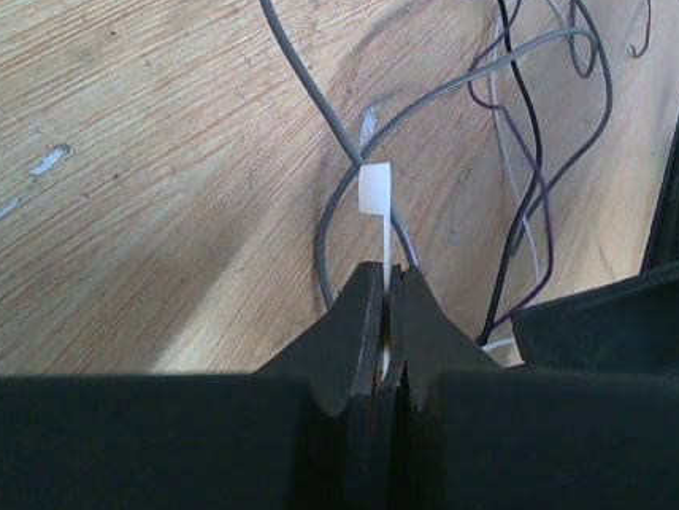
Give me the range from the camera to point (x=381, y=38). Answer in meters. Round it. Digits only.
0.21
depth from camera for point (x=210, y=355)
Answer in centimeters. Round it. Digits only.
16
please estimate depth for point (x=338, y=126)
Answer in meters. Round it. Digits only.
0.19
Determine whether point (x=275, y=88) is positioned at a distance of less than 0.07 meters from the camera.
No
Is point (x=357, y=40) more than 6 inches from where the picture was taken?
Yes
